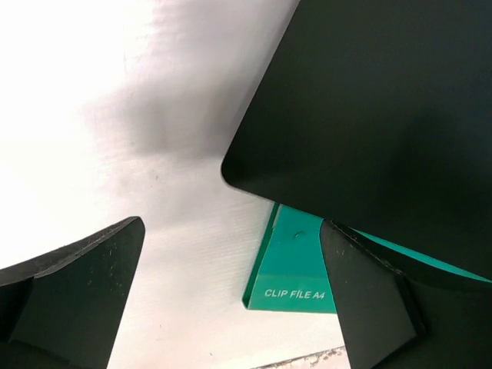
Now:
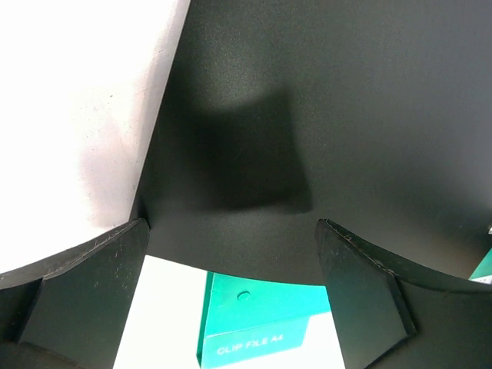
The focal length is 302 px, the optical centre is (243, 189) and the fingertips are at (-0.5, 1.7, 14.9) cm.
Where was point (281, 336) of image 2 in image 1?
[323, 295]
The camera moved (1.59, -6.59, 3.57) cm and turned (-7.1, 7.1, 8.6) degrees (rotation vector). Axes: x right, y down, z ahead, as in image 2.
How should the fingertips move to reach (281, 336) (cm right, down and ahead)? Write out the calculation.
Match in image 1: (323, 295)
Lens distortion: small
Without the rotation = (323, 295) rotated by (7.1, -7.1, -8.6) degrees = (293, 243)
Shift in y = 243 − 336 = -93 px
Pixels from centre = 243 − 189 = 54 px
Depth = (focal length × move down − pixels from centre × move ahead) ÷ shift = (302 × (-6.59) − 54 × 3.57) ÷ (-93) = (-1990.18 − 192.78) ÷ (-93) = -2182.96 ÷ (-93) = 23.5 cm
Right of the camera = (x − centre x) × depth ÷ focal length = (281 − 243) × 23.5 ÷ 302 = 3.0 cm
Down from the camera = (y − centre y) × depth ÷ focal length = (336 − 189) × 23.5 ÷ 302 = 11.4 cm
From the fingertips = (right, down, depth) − fingertips = (3.0, 11.4, 23.5) − (-0.5, 1.7, 14.9) = (3.5, 9.7, 8.6) cm
Between the fingers? no
